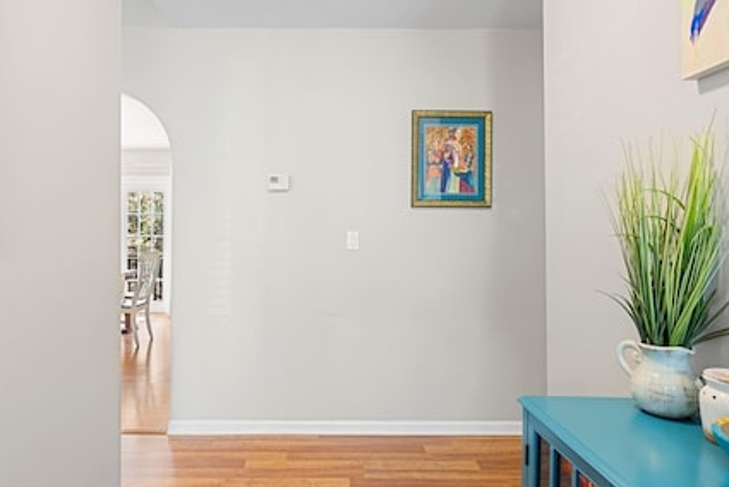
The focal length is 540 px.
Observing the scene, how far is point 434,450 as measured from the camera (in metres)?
3.12

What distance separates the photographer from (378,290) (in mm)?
3358

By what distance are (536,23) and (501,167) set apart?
34.3 inches

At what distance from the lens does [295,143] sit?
10.8ft

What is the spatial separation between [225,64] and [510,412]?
2.76 m

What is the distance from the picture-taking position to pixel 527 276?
11.2 feet

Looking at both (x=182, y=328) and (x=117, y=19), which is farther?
(x=182, y=328)

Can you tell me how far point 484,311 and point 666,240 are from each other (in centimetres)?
218

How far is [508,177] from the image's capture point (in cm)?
342

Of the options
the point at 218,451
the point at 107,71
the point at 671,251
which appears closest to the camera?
the point at 671,251

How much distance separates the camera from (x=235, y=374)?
3.30m

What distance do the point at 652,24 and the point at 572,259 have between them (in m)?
0.79

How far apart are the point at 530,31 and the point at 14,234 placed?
311 cm

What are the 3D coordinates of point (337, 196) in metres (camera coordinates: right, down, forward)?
(-0.17, -0.29, 3.32)

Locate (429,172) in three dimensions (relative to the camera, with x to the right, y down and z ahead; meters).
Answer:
(0.40, -0.44, 3.37)

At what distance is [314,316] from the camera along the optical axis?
3.33 metres

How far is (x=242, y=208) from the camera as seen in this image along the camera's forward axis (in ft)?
10.8

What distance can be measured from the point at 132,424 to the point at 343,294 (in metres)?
1.61

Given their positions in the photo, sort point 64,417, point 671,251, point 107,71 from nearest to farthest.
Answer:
point 671,251
point 64,417
point 107,71

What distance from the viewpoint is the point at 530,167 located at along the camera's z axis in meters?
3.43

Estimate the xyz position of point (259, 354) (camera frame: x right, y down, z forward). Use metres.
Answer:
(-0.65, 0.68, 3.31)

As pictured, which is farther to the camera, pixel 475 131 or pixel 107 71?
pixel 475 131

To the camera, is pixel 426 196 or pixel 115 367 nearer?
pixel 115 367
